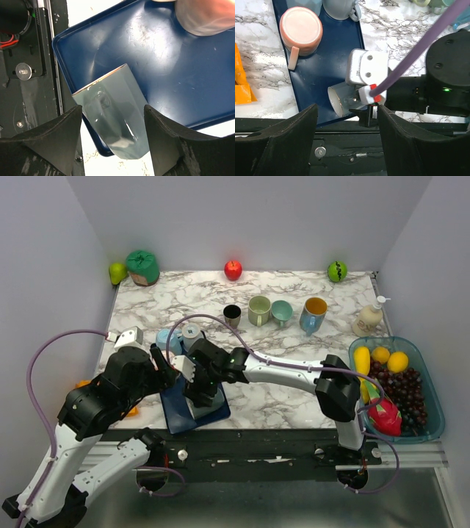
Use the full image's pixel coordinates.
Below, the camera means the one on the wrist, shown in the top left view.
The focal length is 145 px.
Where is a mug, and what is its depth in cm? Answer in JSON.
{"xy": [117, 120], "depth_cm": 15.6}
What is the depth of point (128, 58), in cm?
22.3
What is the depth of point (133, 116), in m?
0.160
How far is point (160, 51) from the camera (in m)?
0.216
